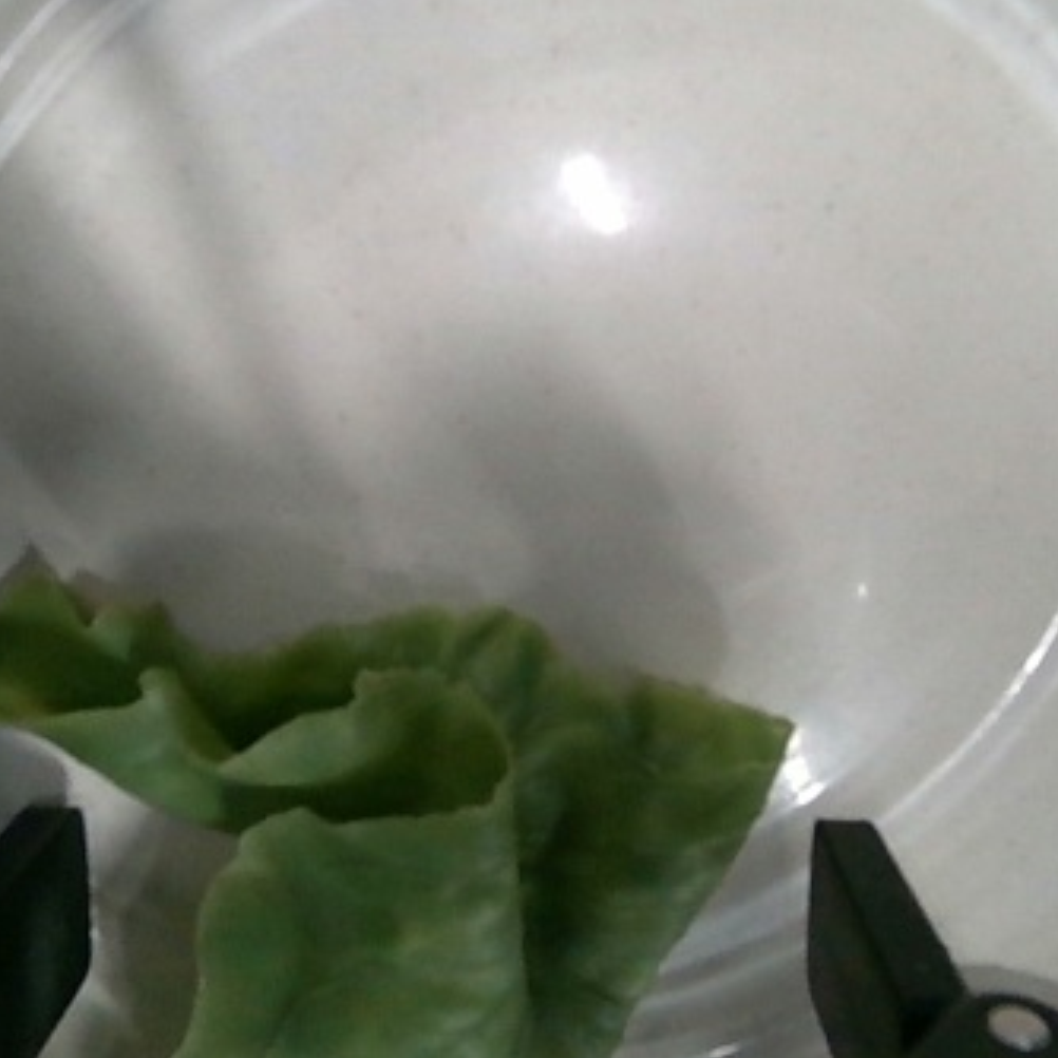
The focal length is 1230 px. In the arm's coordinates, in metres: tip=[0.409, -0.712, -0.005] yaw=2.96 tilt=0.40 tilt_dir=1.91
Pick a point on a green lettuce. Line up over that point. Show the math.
Green lettuce: pixel (489, 828)
Where the gripper would land: (452, 876)
Error right in the image ~ 0.002 m
Error up in the image ~ 0.027 m
Image right, in the arm's axes = (cos(yaw), sin(yaw)) = (cos(2.96), sin(2.96)) = (-0.984, 0.181)
Image up, in the arm's axes = (-sin(yaw), cos(yaw)) = (-0.181, -0.984)
Move = error right * image right + error up * image up = 0.002 * (-0.984, 0.181) + 0.027 * (-0.181, -0.984) = (-0.007, -0.026) m
New position = tip + move = (0.409, -0.712) + (-0.007, -0.026) = (0.402, -0.738) m
Length of the move = sqrt((-0.007)**2 + (-0.026)**2) = 0.027 m
Already lined up (within 0.02 m)? 0.027 >= 0.02, so no
